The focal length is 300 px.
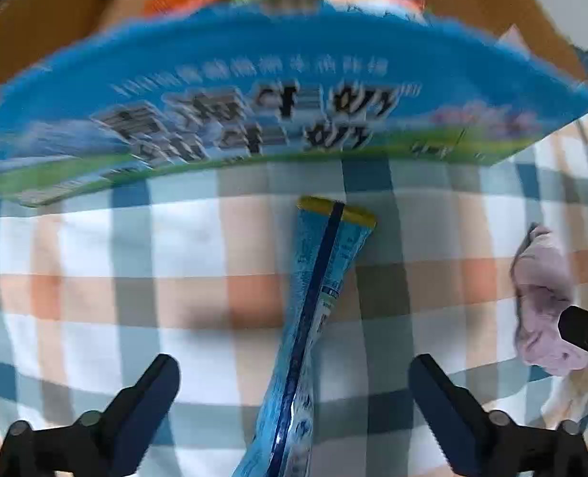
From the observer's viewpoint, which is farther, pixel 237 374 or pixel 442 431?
pixel 237 374

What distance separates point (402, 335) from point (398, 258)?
4.0 cm

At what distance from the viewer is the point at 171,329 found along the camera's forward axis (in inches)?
5.23

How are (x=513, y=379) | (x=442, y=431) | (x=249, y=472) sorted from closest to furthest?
1. (x=442, y=431)
2. (x=249, y=472)
3. (x=513, y=379)

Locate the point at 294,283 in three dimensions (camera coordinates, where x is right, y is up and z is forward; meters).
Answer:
(0.000, -0.021, 0.137)

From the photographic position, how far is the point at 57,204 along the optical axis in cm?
13.7

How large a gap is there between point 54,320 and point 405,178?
0.714 ft

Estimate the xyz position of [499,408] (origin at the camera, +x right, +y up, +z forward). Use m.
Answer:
(0.141, -0.110, 0.137)

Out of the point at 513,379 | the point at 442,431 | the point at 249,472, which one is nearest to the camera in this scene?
the point at 442,431

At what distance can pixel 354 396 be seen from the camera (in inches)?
5.21

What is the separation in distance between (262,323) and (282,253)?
1.39 inches

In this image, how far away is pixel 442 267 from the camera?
5.65 inches

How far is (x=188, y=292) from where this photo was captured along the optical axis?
136 millimetres

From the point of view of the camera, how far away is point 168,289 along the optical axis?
0.445 ft

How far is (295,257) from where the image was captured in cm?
14.0

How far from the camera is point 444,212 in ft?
0.49

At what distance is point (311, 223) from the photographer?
139 mm

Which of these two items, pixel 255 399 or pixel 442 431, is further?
pixel 255 399

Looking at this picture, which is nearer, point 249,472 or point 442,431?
point 442,431

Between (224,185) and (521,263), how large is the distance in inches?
7.17

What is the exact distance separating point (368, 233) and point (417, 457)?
0.457 ft

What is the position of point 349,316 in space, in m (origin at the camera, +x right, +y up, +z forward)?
(0.027, -0.038, 0.137)

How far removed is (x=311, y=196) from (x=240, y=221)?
0.04m
